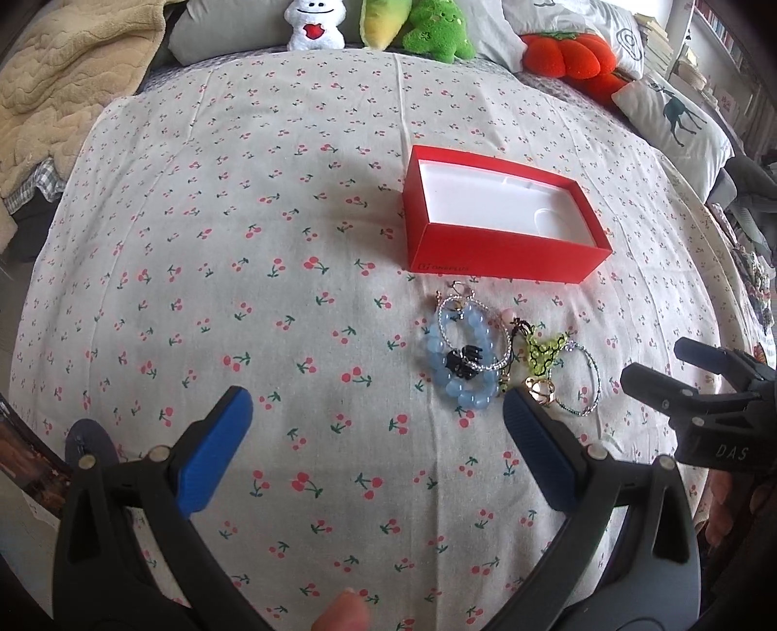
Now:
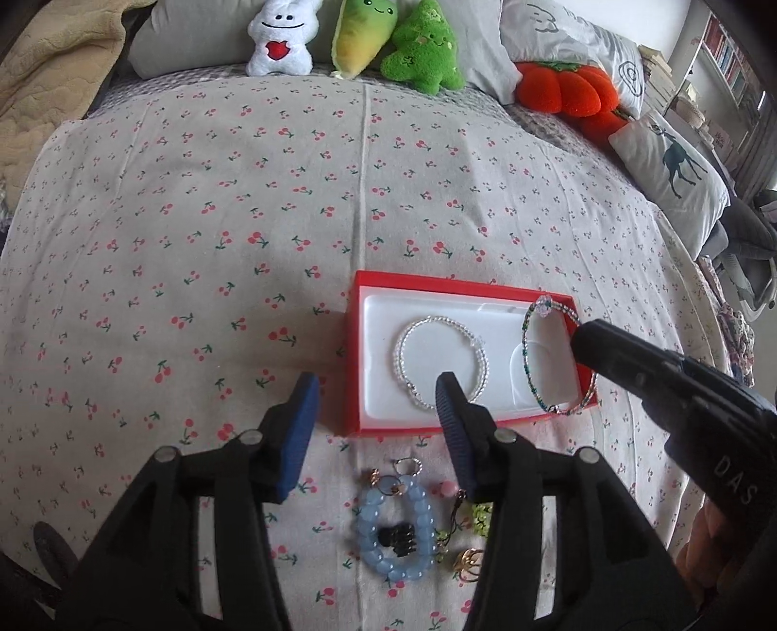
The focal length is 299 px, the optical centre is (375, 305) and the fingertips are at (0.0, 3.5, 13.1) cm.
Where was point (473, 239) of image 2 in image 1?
[494, 153]
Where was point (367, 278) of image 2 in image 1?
[422, 152]
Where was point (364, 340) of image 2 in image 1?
[423, 186]
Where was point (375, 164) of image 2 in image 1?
[411, 106]
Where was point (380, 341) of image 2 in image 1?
[434, 192]
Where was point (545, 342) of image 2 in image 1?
[558, 211]
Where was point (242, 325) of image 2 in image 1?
[323, 197]
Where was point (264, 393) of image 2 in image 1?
[344, 236]
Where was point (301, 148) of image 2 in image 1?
[351, 96]
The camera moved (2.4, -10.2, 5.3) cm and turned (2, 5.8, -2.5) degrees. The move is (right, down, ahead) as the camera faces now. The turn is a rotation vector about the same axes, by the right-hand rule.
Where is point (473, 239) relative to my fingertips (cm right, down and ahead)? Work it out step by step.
In image 1: (494, 153)
Lens distortion: too large to triangulate
Depth ≈ 26.6 cm
Right of the camera ≈ 9.2 cm
Down from the camera ≈ -6.2 cm
Offset = (right, down, depth) - fingertips = (9.2, -6.2, 26.6) - (0.0, 3.5, 13.1) = (9.2, -9.7, 13.5) cm
If I closed now, would that point be between the fingertips? no
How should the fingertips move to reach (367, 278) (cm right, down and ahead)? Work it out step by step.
In image 1: (422, 152)
Lens distortion: too large to triangulate
Depth ≈ 17.7 cm
Right of the camera = (x - centre x) * depth / focal length = (367 - 375) * 17.7 / 299 = -0.5 cm
Down from the camera = (y - centre y) * depth / focal length = (278 - 305) * 17.7 / 299 = -1.6 cm
Offset = (right, down, depth) - fingertips = (-0.5, -1.6, 17.7) - (0.0, 3.5, 13.1) = (-0.5, -5.1, 4.6) cm
If I closed now, would that point be between the fingertips? no
